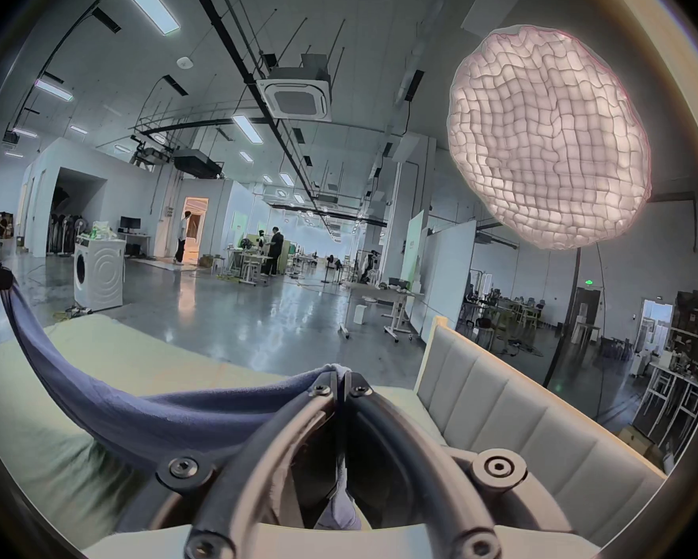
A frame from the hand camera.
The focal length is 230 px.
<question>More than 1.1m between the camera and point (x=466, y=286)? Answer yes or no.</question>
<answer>Yes</answer>
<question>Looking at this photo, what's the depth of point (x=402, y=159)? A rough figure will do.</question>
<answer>Roughly 4.4m from the viewpoint.</answer>
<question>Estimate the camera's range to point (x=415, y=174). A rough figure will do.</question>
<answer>Maybe 5.6m.</answer>
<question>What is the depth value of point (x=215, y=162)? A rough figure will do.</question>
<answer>Around 5.8m.</answer>
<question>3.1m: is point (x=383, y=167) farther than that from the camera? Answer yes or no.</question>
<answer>Yes</answer>
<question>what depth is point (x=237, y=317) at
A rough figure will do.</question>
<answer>I'd estimate 2.9m.</answer>
